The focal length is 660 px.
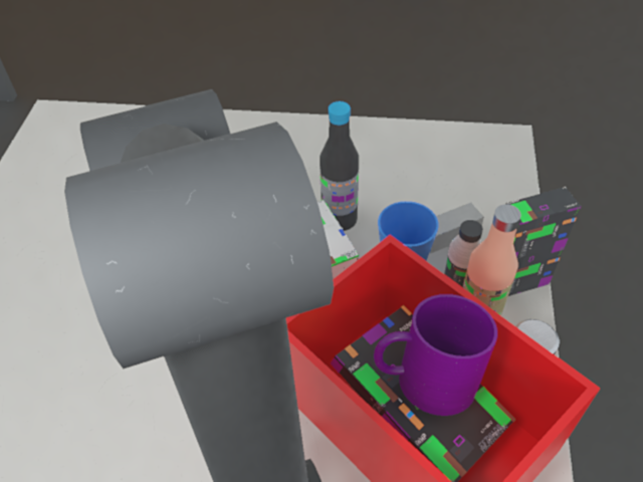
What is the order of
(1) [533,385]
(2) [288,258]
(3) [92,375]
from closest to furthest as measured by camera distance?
1. (2) [288,258]
2. (1) [533,385]
3. (3) [92,375]

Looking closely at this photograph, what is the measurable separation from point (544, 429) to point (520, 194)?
438 millimetres

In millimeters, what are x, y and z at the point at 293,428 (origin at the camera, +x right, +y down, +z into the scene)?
(-18, 123, 435)

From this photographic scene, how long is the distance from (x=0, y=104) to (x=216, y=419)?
2.559m

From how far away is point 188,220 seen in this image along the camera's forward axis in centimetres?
27.5

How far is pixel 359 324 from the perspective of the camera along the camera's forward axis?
93.7 centimetres

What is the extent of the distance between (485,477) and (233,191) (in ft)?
2.207

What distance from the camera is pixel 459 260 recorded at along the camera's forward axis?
91.9 centimetres

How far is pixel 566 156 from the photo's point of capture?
89.85 inches

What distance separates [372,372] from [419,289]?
0.137 meters

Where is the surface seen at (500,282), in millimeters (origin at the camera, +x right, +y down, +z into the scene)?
(227, 53, 855)

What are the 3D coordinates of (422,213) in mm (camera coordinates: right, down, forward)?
(147, -40, 978)

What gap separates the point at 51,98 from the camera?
2.562 m

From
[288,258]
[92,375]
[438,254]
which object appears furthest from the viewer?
[438,254]

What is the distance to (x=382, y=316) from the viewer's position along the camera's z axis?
0.979 metres

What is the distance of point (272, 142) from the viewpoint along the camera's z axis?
297mm

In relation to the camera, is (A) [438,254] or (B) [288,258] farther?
(A) [438,254]

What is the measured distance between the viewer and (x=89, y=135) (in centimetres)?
46.3

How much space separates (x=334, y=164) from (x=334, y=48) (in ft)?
6.123

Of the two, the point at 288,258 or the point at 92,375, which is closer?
the point at 288,258

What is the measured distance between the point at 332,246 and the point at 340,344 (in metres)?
0.143

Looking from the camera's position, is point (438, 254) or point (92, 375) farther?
point (438, 254)

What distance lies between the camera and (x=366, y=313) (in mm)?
932
